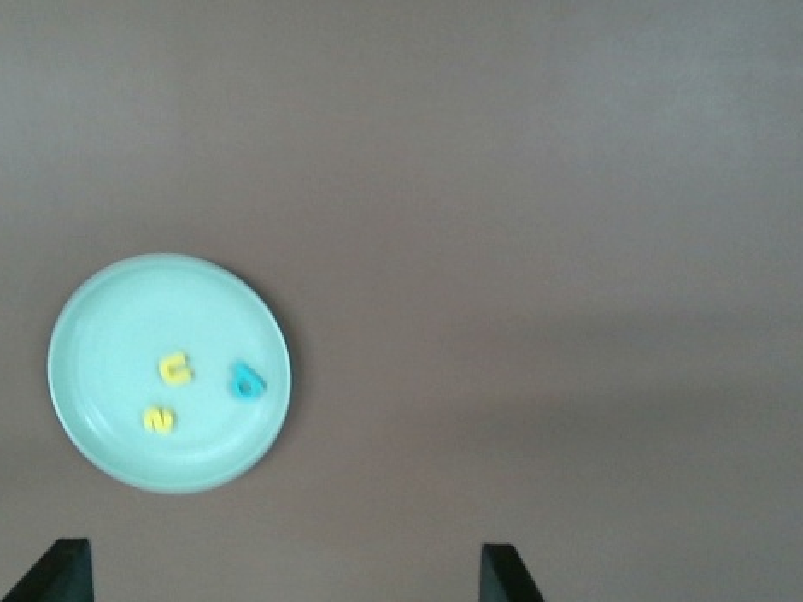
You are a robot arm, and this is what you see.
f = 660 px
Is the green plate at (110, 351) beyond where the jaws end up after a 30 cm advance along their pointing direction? yes
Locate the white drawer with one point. This photo doesn't show any white drawer.
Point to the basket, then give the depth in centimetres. I can't see the basket here.
